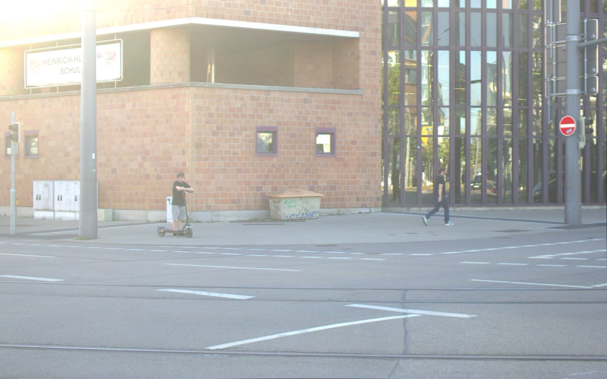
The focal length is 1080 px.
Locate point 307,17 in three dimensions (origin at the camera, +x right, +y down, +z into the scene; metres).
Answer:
(0.21, -5.71, 37.08)

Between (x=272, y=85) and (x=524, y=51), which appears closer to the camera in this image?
(x=272, y=85)

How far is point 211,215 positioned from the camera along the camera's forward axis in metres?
35.2

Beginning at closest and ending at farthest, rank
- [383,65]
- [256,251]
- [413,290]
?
[413,290], [256,251], [383,65]

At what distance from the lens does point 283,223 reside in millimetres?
33016

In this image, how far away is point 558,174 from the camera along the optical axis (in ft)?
133

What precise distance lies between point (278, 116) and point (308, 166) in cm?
206

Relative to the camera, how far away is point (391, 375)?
829 centimetres

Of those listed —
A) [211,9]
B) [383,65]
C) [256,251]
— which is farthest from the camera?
[383,65]

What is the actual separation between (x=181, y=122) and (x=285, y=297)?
901 inches

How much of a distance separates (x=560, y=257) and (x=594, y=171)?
2233 cm

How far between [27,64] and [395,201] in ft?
49.6

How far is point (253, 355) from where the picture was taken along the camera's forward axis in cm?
897

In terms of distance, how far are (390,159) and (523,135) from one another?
17.1ft

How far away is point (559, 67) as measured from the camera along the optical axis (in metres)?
34.6

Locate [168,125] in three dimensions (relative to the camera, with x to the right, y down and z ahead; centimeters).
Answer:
(-441, -198, 3587)

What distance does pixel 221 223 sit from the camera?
1330 inches

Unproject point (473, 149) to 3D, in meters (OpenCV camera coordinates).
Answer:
(6.35, -1.33, 39.91)

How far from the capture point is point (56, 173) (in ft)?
130

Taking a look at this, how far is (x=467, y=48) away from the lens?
39857 mm

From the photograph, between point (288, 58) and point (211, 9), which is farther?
point (288, 58)

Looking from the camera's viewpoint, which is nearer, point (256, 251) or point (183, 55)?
point (256, 251)

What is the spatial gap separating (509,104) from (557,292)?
27.2 meters
